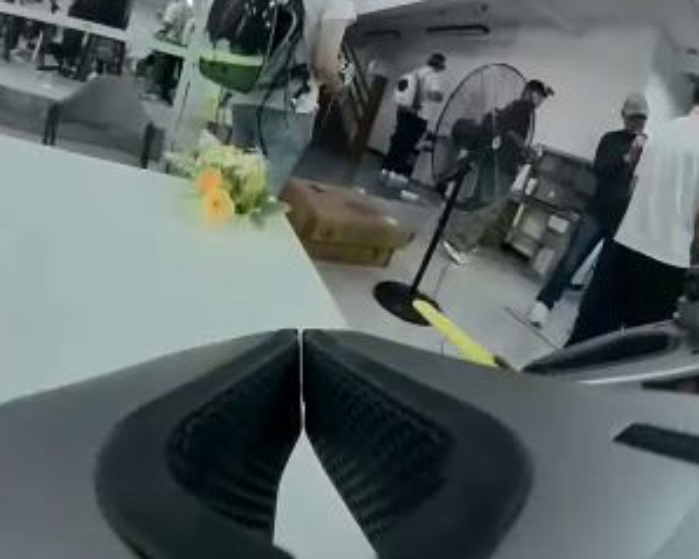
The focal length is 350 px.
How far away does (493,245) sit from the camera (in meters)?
4.221

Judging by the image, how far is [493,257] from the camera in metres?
3.792

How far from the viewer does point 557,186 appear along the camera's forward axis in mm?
3635

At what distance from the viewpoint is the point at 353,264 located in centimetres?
243.8

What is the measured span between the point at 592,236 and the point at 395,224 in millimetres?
1391

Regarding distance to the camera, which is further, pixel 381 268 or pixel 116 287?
pixel 381 268

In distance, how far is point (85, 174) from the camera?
0.435m

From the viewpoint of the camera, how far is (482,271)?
327.9 centimetres

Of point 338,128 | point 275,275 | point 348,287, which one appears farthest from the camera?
point 338,128

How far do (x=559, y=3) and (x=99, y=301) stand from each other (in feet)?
14.958

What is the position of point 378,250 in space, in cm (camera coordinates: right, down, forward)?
(20.1, -19.4, 244.4)

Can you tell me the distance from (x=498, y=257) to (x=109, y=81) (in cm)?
388.5

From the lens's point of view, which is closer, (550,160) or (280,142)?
(280,142)

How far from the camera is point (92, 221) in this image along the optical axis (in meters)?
0.348

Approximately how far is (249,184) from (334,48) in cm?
91.7

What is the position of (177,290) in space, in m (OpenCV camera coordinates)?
(-0.162, 0.016, 0.321)

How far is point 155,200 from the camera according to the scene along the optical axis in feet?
1.503

